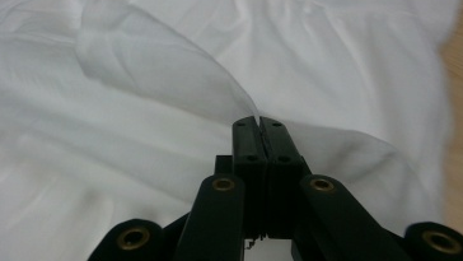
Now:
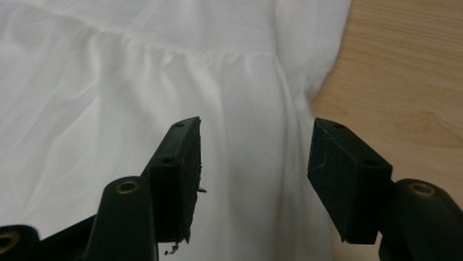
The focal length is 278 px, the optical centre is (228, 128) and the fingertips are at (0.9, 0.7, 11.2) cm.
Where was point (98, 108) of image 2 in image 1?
[247, 42]
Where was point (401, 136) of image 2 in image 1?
out of view
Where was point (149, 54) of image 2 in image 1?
[288, 3]
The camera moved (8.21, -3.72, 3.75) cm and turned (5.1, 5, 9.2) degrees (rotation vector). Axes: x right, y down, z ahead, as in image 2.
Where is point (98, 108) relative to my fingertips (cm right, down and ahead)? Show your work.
Match in image 1: (247, 42)
Lens distortion: small
Corrected for the turn = (247, 42) rotated by (-5.1, -5, -9.2) degrees = (211, 68)
Parallax in x = 211 - 98 = 113 px
Pixels from centre = 211 - 228 = -17 px
Depth = (focal length · move right - pixels from centre · move ahead) / parallax = (278 · 8.21 - (-17) · 3.75) / 113 = (2282.38 - (-63.75)) / 113 = 2346.13 / 113 = 20.8 cm
Right of the camera = (x - centre x) · depth / focal length = (98 - 228) · 20.8 / 278 = -9.7 cm
Down from the camera = (y - centre y) · depth / focal length = (108 - 128) · 20.8 / 278 = -1.5 cm
Offset = (right, down, depth) - fingertips = (-9.7, -1.5, 20.8) - (0.9, 0.7, 11.2) = (-10.6, -2.2, 9.6) cm
If I closed now, would that point be between the fingertips? no
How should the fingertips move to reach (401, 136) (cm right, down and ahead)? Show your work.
Match in image 1: out of view, so can't triangulate
Depth ≈ 16.7 cm
Right of the camera = (x - centre x) · depth / focal length = (401 - 228) · 16.7 / 278 = 10.4 cm
Down from the camera = (y - centre y) · depth / focal length = (136 - 128) · 16.7 / 278 = 0.5 cm
Offset = (right, down, depth) - fingertips = (10.4, 0.5, 16.7) - (0.9, 0.7, 11.2) = (9.5, -0.2, 5.5) cm
If I closed now, would that point be between the fingertips? no
